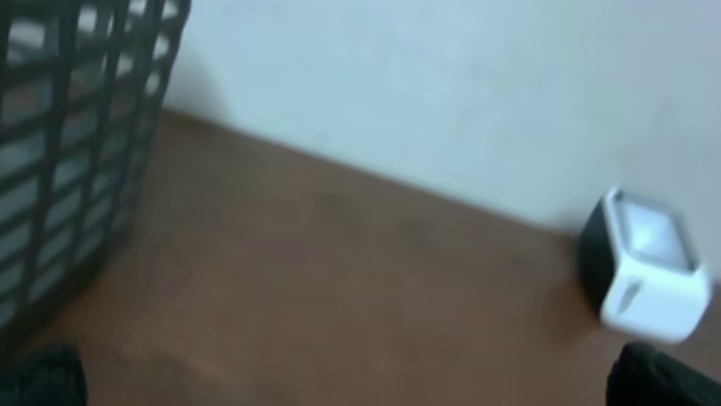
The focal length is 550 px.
Where along the depth axis is point 128,201, counting from the camera? -> 34.2 centimetres.
Depth check: which is nearer the camera, point 667,257 or point 84,216? -> Point 84,216.
I'd like the distance from the camera to point 516,320. -> 47.3 centimetres.
Tell me how far into the scene point 300,342 sits, measured from the camera. -> 37.6 centimetres.
What is the distance between the camera and point 22,31? -> 17.9 centimetres.
If I drew a straight line from point 458,264 to point 667,257, how long would it be? -> 18.8 centimetres.
What depth would a depth sensor at the camera report for point 458,264? -> 52.6 centimetres.
How far apart are point 84,216 and point 22,31 in real space, point to point? -> 13.2 centimetres.
